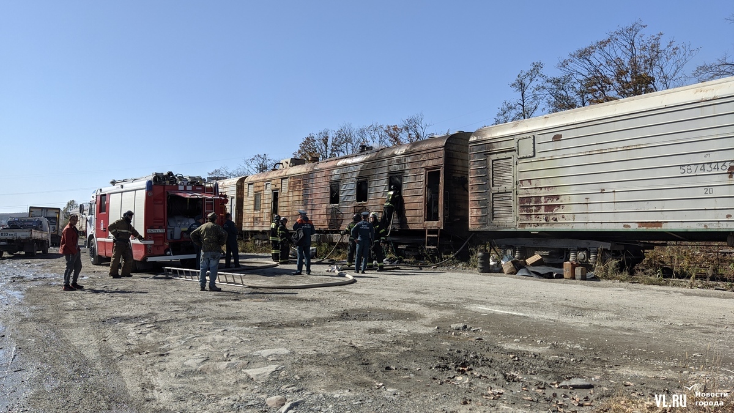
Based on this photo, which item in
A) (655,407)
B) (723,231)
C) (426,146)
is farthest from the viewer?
(426,146)

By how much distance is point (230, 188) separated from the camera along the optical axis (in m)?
27.6

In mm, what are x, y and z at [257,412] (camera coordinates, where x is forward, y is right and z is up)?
(3736, -781, -1474)

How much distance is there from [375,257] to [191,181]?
231 inches

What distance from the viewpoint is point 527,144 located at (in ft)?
43.6

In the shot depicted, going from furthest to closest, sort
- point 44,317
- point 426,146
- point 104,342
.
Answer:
point 426,146 > point 44,317 > point 104,342

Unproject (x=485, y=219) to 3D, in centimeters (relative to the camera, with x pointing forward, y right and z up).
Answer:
(1420, 323, -37)

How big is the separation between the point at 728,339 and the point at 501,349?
8.39 feet

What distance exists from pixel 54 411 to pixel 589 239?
11592mm

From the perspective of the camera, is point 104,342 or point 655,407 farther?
point 104,342

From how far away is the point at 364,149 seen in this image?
20422 millimetres

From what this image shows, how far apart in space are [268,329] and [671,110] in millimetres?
9147

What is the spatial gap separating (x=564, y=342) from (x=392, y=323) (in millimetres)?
2074

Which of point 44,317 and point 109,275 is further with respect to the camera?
point 109,275

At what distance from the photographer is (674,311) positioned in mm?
7457

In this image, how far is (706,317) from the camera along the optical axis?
6.92 m

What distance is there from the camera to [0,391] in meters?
4.28

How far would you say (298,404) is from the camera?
3.83m

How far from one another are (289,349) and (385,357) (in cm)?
102

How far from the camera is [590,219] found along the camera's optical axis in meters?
11.9

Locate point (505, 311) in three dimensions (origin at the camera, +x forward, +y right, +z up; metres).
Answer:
(7.46, 1.98, -1.50)

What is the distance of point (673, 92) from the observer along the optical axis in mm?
10750
